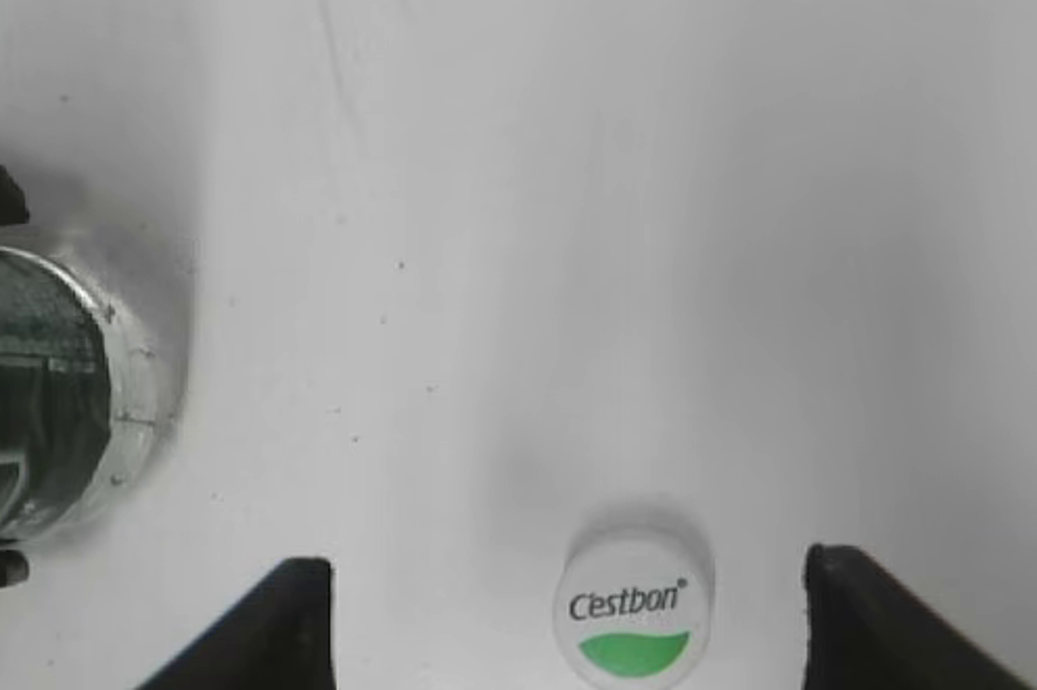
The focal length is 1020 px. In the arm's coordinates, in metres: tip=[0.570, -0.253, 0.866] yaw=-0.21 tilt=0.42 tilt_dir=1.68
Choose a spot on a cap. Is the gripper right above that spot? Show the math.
Cap: at (632, 632)
Spot straight below the gripper: (617, 537)
Gap right in the picture ≈ 0.003 m
Gap up in the picture ≈ -0.018 m
Picture right, in the arm's axes = (cos(yaw), sin(yaw)) = (cos(-0.21), sin(-0.21)) = (0.978, -0.208)
Picture up, in the arm's axes = (-sin(yaw), cos(yaw)) = (0.208, 0.978)
Move = gap right · picture right + gap up · picture up = 0.003 · (0.978, -0.208) + (-0.018) · (0.208, 0.978) = (-0.001, -0.018) m
Target = tip + move = (0.570, -0.253) + (-0.001, -0.018) = (0.569, -0.271) m
Distance to move = √((-0.001)² + (-0.018)²) = 0.018 m
Lined up (within 0.02 m)? 0.018 < 0.02, so yes
